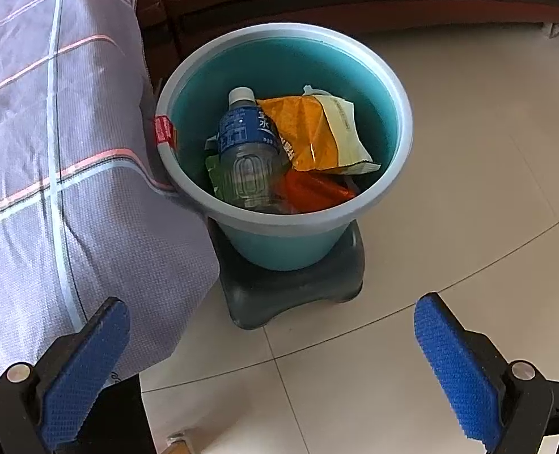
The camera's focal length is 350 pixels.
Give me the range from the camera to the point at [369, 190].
25.9 cm

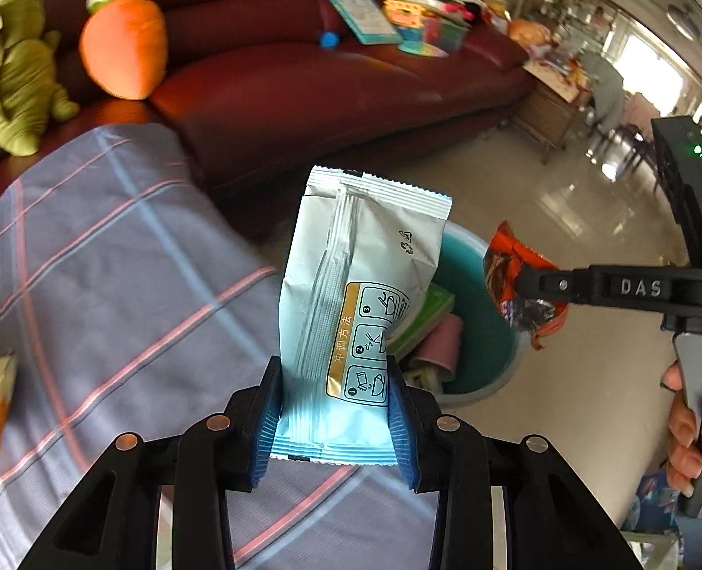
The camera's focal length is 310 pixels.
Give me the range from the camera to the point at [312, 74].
60.0 cm

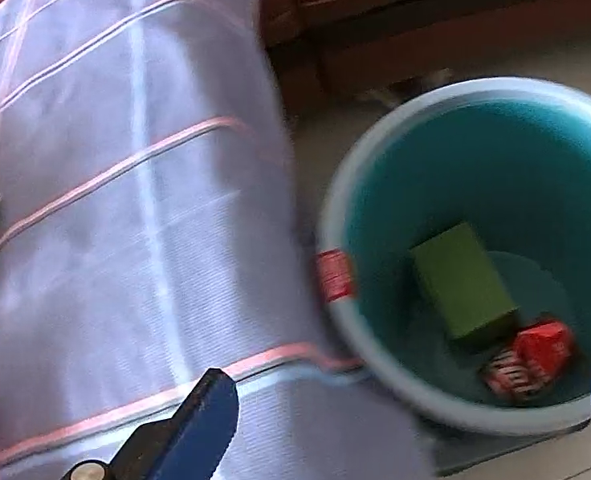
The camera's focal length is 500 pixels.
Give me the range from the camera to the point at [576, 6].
60.5 cm

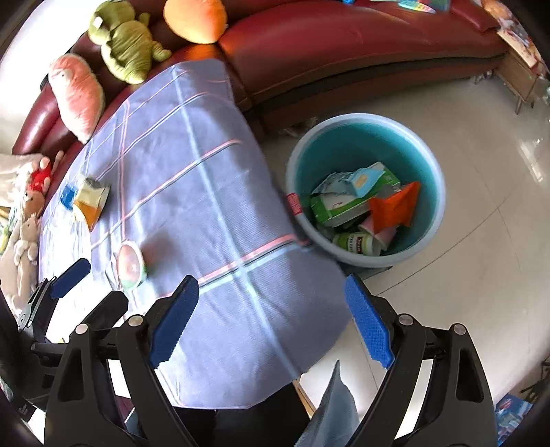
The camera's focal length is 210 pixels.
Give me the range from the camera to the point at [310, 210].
38.9 cm

